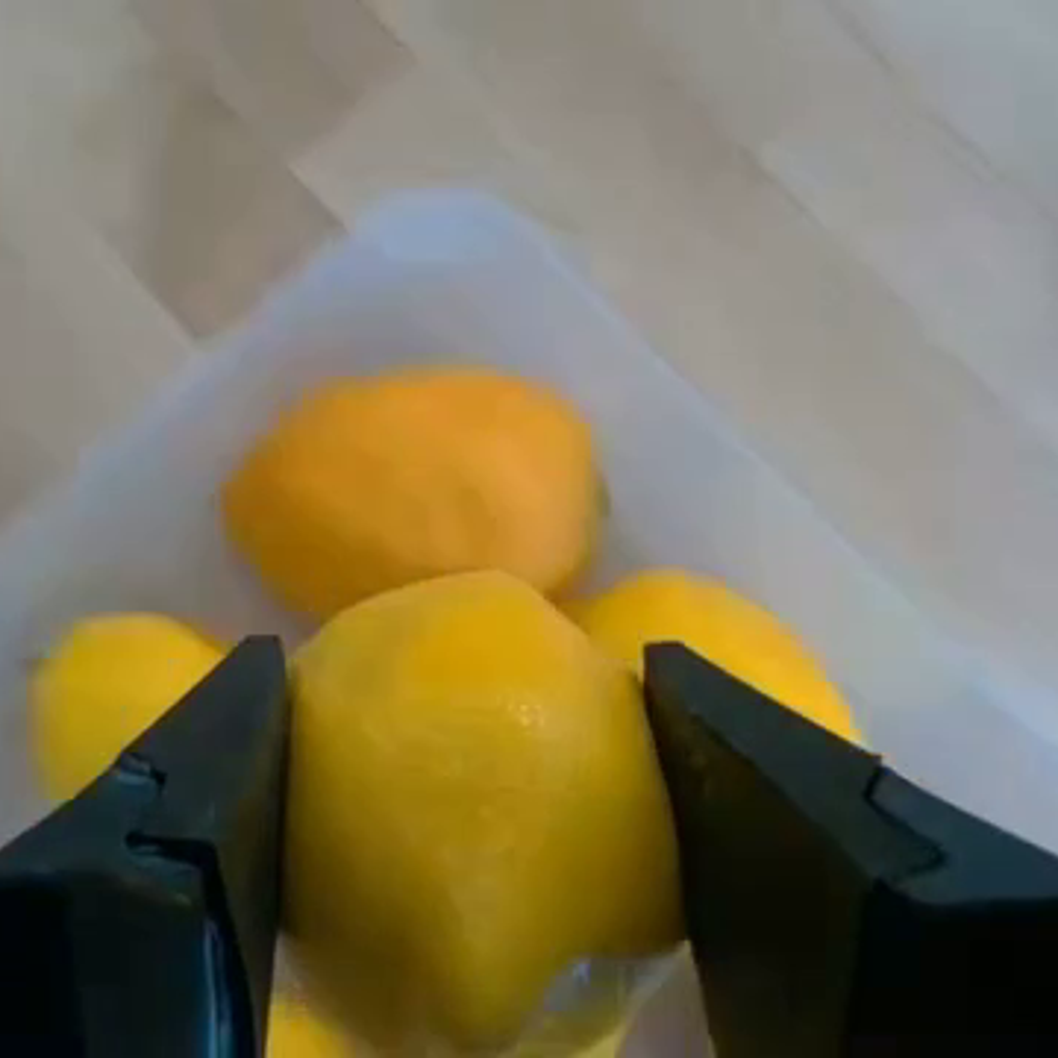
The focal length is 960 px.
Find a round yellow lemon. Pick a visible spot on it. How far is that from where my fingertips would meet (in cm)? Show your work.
Where the fingertips would meet: at (492, 691), depth ≈ 10.9 cm
Round yellow lemon: at (130, 659), depth ≈ 17.2 cm
Ahead = object depth - fingertip depth = 17.2 - 10.9 = 6.3 cm
Right of the fingertips ≈ -5.9 cm
Down from the fingertips ≈ 0.5 cm
Total distance = √(ahead² + right² + down²) = √(6.3² + (-5.9)² + 0.5²) = 8.6 cm
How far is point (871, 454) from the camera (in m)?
0.23
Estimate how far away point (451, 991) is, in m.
0.08
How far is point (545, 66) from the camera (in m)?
0.25
